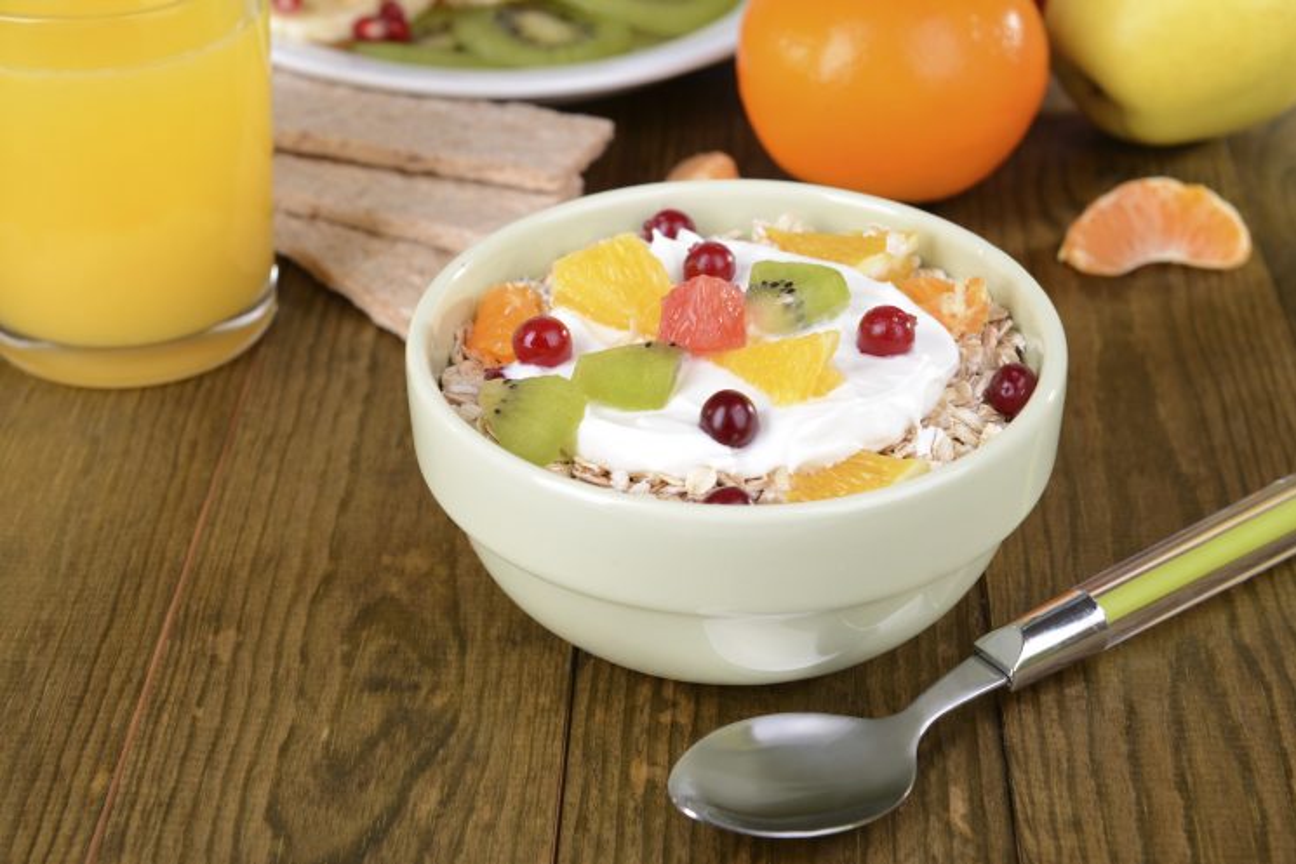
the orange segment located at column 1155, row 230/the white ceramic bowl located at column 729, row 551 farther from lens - the orange segment
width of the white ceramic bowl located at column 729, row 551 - 11.3 centimetres
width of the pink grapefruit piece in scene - 1.6 centimetres
